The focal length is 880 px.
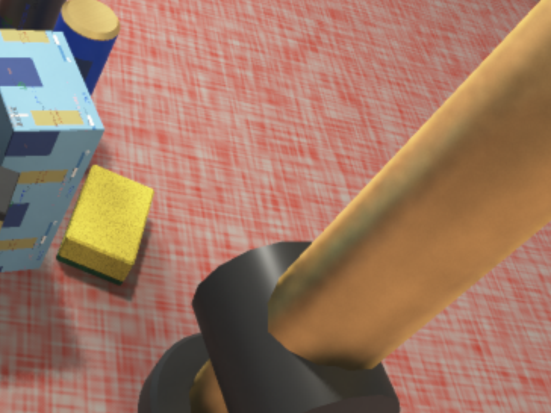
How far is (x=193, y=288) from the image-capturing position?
0.774 metres

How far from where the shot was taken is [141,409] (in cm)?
65.7

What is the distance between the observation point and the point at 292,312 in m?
0.556

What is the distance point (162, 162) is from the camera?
85.7 cm

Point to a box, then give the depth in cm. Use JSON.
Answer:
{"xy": [26, 132], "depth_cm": 56.5}

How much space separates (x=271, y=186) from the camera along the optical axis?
909mm

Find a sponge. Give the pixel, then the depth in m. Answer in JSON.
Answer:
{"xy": [106, 226], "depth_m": 0.727}

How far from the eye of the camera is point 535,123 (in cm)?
43.6
